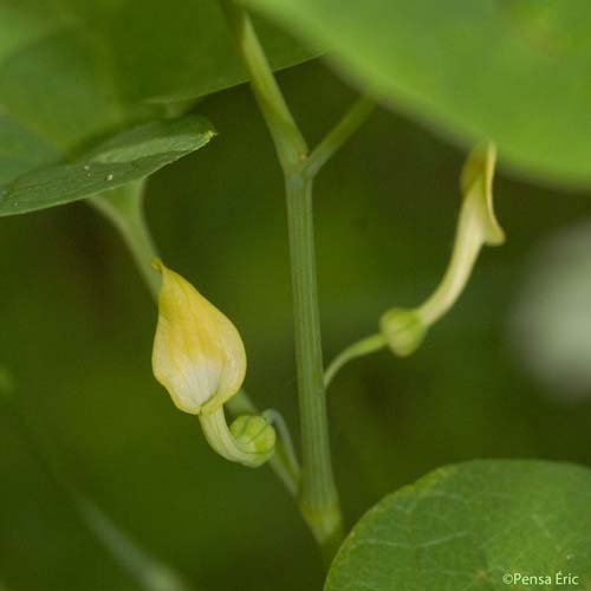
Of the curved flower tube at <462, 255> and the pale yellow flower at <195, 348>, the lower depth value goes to the pale yellow flower.
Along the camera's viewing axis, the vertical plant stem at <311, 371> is 21.8 centimeters out.
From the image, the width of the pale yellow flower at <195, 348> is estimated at 1.0 centimeters.
